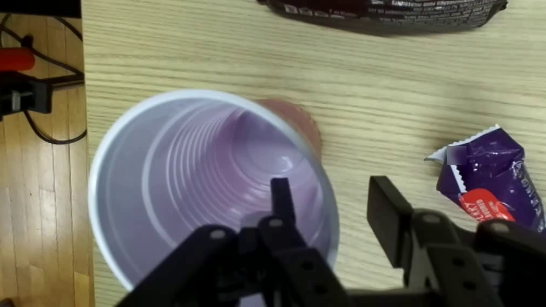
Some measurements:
closest between the purple bar seen at (504, 191) and the table seen at (179, 46):
the purple bar
closest between the magenta cup seen at (195, 180) and the surface at (223, 235):
the surface at (223, 235)
closest between the dark wrapped bar seen at (385, 2) and the surface at (88, 300):
the dark wrapped bar seen at (385, 2)
closest between the surface at (498, 99) and the surface at (30, 189):
the surface at (498, 99)
closest between the surface at (38, 203) and the surface at (343, 214):
the surface at (343, 214)
distance camera to the surface at (411, 138):
233mm
